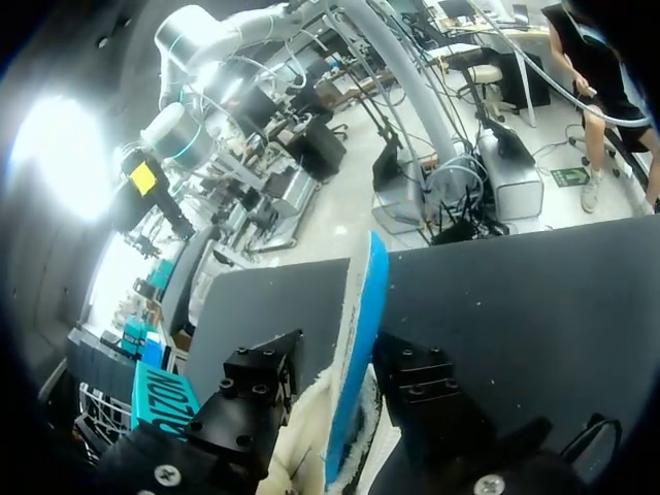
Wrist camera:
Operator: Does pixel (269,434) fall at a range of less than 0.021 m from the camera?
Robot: Nope.
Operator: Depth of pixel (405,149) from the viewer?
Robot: 1.008 m.
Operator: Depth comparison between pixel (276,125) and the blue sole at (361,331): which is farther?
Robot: Pixel (276,125).
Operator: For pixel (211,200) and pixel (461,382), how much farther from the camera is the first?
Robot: 2.788 m.
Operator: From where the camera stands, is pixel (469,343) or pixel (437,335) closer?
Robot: Pixel (469,343).
